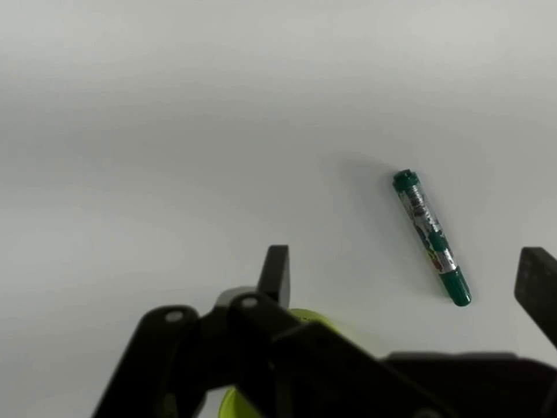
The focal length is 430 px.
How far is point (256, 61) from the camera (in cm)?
32.1
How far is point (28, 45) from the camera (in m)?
0.33
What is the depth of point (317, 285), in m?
0.35
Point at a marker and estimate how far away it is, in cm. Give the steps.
Pixel: (407, 184)
Edges: (400, 171), (467, 305)
Apparent size = √((467 − 400)² + (305 − 171)²) = 150 px
Physical size ≈ 12.3 cm
Distance = focal length × physical size / apparent size = 430 × 12.3 / 150 = 35.3 cm
